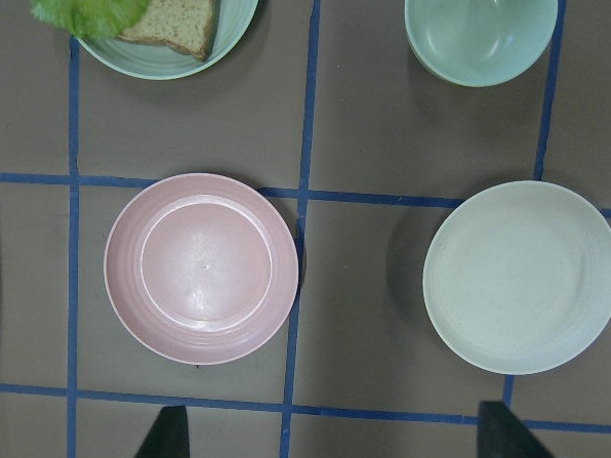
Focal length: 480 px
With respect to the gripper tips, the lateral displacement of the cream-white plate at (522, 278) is 228 millimeters right.
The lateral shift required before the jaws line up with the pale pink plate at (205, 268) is 110 millimeters left.
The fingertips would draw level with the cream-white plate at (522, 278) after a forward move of 346 millimeters.
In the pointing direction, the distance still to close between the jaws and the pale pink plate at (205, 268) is 354 millimeters.
